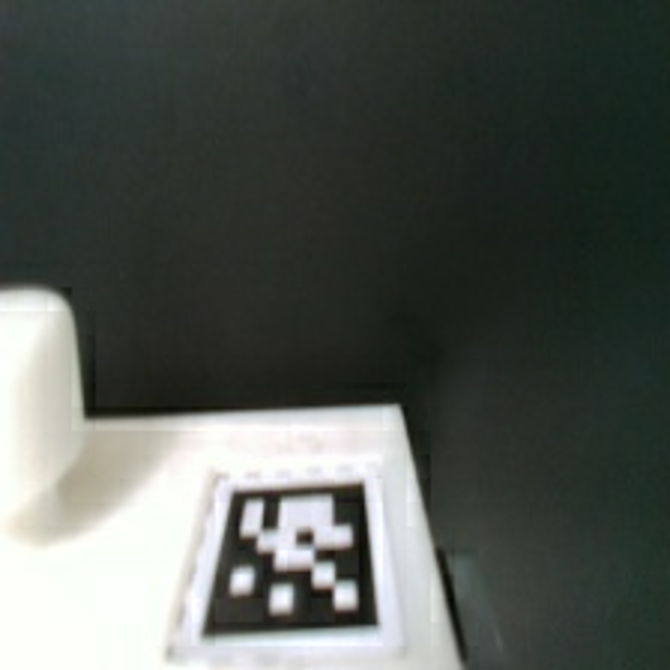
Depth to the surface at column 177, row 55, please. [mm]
89 mm.
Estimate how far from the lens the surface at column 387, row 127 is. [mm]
92 mm.
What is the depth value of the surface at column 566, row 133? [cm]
9.4 cm.
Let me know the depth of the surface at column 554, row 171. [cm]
9.5 cm.
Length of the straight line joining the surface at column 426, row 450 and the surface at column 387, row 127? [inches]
1.6 in.
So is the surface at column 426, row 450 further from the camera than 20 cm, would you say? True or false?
False.
